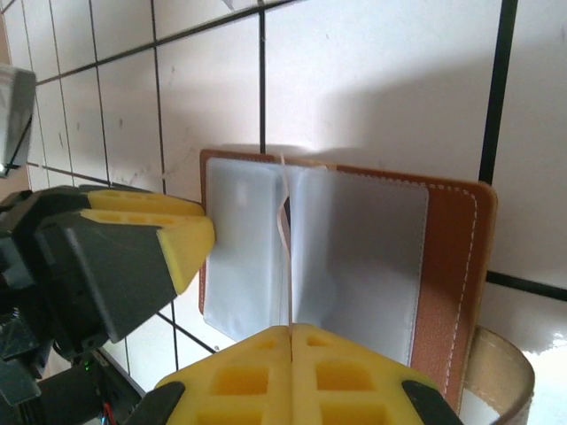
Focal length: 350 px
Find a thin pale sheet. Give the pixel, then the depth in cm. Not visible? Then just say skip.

(285, 239), 15.0 cm

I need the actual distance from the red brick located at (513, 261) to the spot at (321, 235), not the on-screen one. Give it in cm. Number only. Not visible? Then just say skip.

skip

